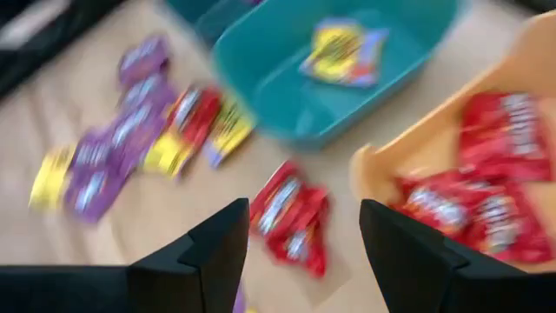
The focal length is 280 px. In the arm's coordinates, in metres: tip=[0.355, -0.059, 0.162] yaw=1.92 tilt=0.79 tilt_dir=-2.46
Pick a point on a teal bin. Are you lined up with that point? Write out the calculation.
Teal bin: at (306, 109)
Spot straight below the gripper: (346, 242)
Offset right in the picture ≈ -0.031 m
Offset up in the picture ≈ 0.143 m
Picture right, in the arm's axes = (cos(yaw), sin(yaw)) = (cos(1.92), sin(1.92)) = (-0.342, 0.940)
Picture up, in the arm's axes = (-sin(yaw), cos(yaw)) = (-0.940, -0.342)
Move = offset right × picture right + offset up × picture up = -0.031 × (-0.342, 0.940) + 0.143 × (-0.940, -0.342) = (-0.124, -0.078) m
Target = tip + move = (0.355, -0.059) + (-0.124, -0.078) = (0.231, -0.137) m
Distance to move = √((-0.124)² + (-0.078)²) = 0.146 m
Lined up (within 0.02 m)? 0.146 ≥ 0.02, so no
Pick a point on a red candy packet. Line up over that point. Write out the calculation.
Red candy packet: at (505, 147)
Spot straight below the gripper: (346, 242)
Offset right in the picture ≈ 0.138 m
Offset up in the picture ≈ 0.071 m
Picture right, in the arm's axes = (cos(yaw), sin(yaw)) = (cos(1.92), sin(1.92)) = (-0.342, 0.940)
Picture up, in the arm's axes = (-sin(yaw), cos(yaw)) = (-0.940, -0.342)
Move = offset right × picture right + offset up × picture up = 0.138 × (-0.342, 0.940) + 0.071 × (-0.940, -0.342) = (-0.114, 0.105) m
Target = tip + move = (0.355, -0.059) + (-0.114, 0.105) = (0.241, 0.046) m
Distance to move = √((-0.114)² + 0.105²) = 0.155 m
Lined up before the move (within 0.02 m)? 0.155 ≥ 0.02, so no
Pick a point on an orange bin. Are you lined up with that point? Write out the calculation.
Orange bin: at (420, 152)
Spot straight below the gripper: (346, 242)
Offset right in the picture ≈ 0.074 m
Offset up in the picture ≈ 0.078 m
Picture right, in the arm's axes = (cos(yaw), sin(yaw)) = (cos(1.92), sin(1.92)) = (-0.342, 0.940)
Picture up, in the arm's axes = (-sin(yaw), cos(yaw)) = (-0.940, -0.342)
Move = offset right × picture right + offset up × picture up = 0.074 × (-0.342, 0.940) + 0.078 × (-0.940, -0.342) = (-0.099, 0.043) m
Target = tip + move = (0.355, -0.059) + (-0.099, 0.043) = (0.256, -0.016) m
Distance to move = √((-0.099)² + 0.043²) = 0.108 m
Lined up (within 0.02 m)? 0.108 ≥ 0.02, so no
